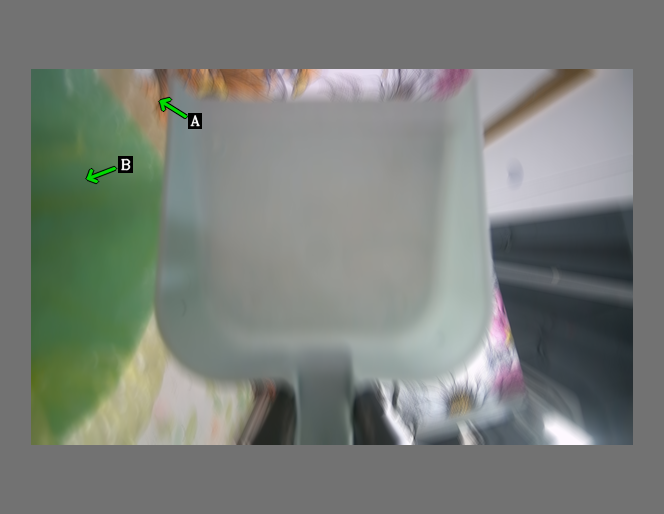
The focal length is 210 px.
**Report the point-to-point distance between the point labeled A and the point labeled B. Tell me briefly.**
The distance from the point labeled A to the point labeled B is 30.3cm.

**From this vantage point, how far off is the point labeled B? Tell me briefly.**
The point labeled B lies at roughly 17.5cm from the camera.

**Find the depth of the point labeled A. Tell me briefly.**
Measured from the camera, the point labeled A is 38.2cm away.

